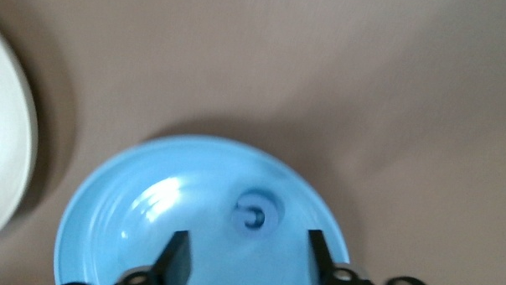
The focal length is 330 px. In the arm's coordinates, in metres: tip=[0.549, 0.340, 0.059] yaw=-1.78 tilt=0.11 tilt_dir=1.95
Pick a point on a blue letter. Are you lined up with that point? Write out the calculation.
Blue letter: pixel (251, 216)
Spot straight below the gripper: (260, 199)
Gap right in the picture ≈ -0.006 m
Gap up in the picture ≈ -0.012 m
Picture right, in the arm's axes = (cos(yaw), sin(yaw)) = (cos(-1.78), sin(-1.78)) = (-0.208, -0.978)
Picture up, in the arm's axes = (-sin(yaw), cos(yaw)) = (0.978, -0.208)
Move = gap right · picture right + gap up · picture up = -0.006 · (-0.208, -0.978) + (-0.012) · (0.978, -0.208) = (-0.010, 0.008) m
New position = tip + move = (0.549, 0.340) + (-0.010, 0.008) = (0.539, 0.348) m
Distance to move = √((-0.010)² + 0.008²) = 0.013 m
Lined up (within 0.02 m)? 0.013 < 0.02, so yes
